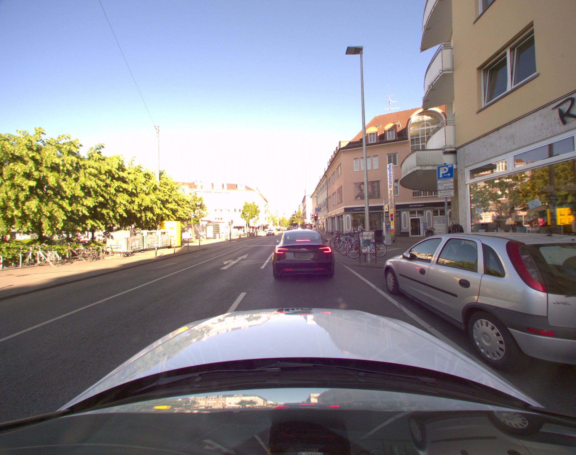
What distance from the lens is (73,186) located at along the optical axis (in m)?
11.6

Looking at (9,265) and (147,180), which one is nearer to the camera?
(9,265)

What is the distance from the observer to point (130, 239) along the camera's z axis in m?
14.5

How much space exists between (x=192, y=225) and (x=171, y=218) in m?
14.4

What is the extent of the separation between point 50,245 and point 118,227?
5.46m

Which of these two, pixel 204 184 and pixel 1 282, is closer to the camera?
pixel 1 282

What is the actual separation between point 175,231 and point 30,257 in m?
9.59

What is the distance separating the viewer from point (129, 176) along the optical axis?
49.7 feet

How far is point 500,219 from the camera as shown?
7.35 metres

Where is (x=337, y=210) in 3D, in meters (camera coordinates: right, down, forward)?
(6.62, -2.27, 31.58)

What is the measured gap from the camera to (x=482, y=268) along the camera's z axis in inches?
99.5

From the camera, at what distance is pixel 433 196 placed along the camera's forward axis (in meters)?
24.0

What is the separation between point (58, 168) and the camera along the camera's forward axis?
12.2 metres

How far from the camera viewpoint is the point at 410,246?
13.7 ft

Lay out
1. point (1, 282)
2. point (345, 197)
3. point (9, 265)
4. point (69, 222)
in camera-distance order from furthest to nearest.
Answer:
1. point (345, 197)
2. point (69, 222)
3. point (9, 265)
4. point (1, 282)

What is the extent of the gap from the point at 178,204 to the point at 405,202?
82.6 feet

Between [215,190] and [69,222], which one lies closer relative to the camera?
[69,222]

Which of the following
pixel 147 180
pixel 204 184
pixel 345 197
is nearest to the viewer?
pixel 147 180

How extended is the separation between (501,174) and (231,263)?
10.3 m

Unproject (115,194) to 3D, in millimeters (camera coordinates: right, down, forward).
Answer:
(-11675, -2073, 14279)

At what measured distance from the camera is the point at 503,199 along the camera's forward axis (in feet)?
27.0

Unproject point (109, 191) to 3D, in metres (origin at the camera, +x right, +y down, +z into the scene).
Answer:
(-11.84, -2.23, 13.94)

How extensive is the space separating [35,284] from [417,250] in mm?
11118
